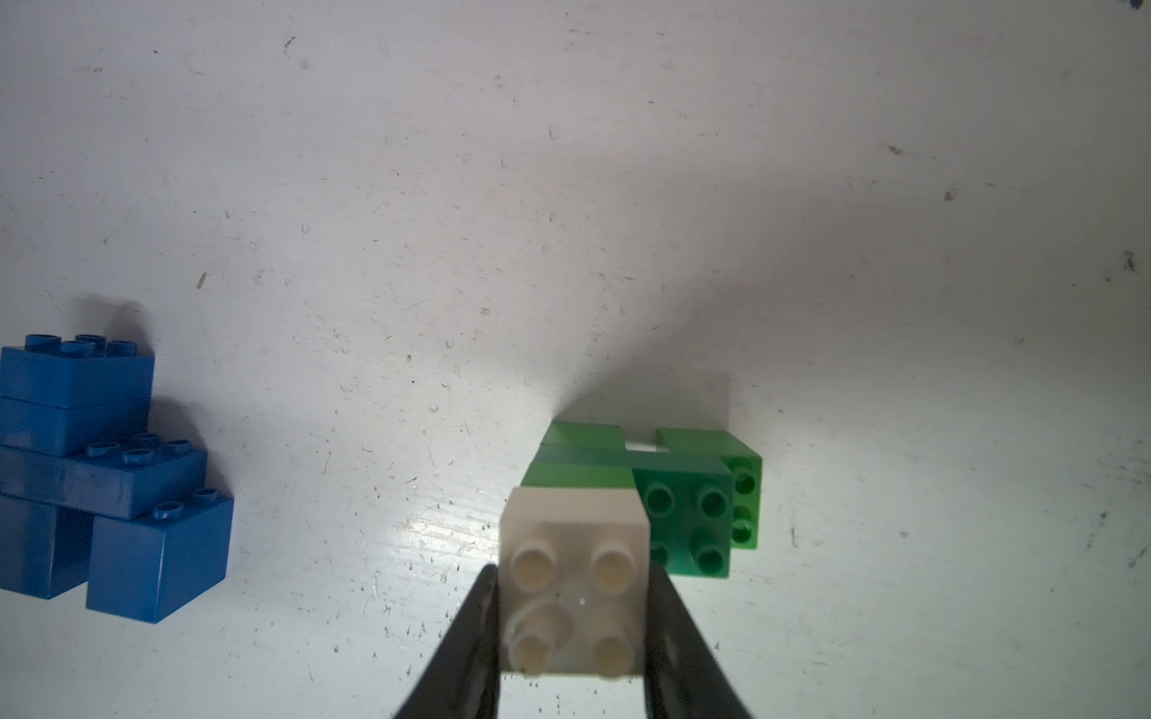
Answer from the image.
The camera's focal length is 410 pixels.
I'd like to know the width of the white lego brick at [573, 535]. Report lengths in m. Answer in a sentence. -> The estimated width of the white lego brick at [573, 535] is 0.031 metres.
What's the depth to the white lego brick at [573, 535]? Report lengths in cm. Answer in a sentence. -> Relative to the camera, the white lego brick at [573, 535] sits at a depth of 8.5 centimetres.
